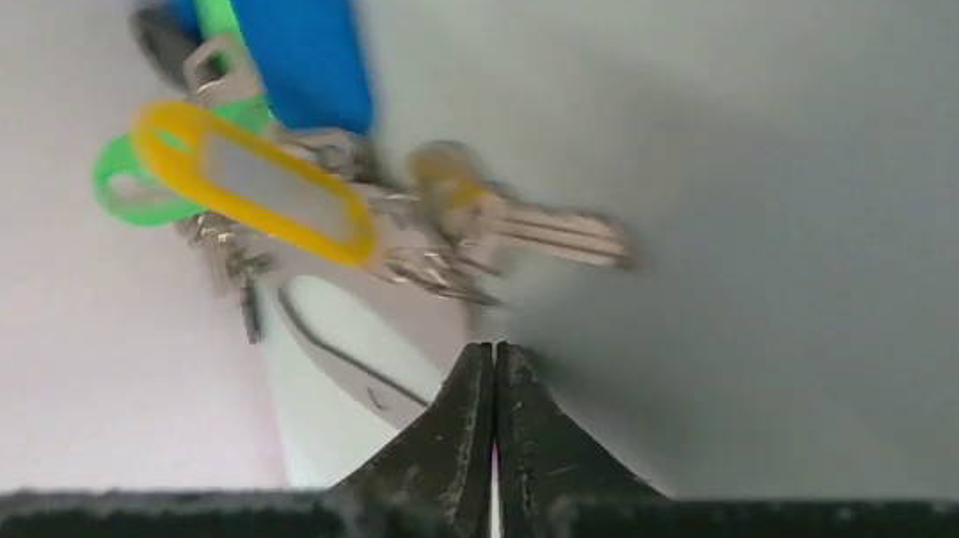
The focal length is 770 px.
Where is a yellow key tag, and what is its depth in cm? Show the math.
Pixel: (226, 167)
Edge pixels: (136, 122), (374, 245)
Apparent size = √((374 − 136)² + (245 − 122)²) = 268 px
Real size ≈ 4.9 cm
Depth = focal length × real size ÷ apparent size = 770 × 4.9 ÷ 268 = 14.1 cm
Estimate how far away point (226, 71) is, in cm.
17.7
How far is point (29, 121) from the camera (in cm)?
21.2
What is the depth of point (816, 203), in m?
0.08
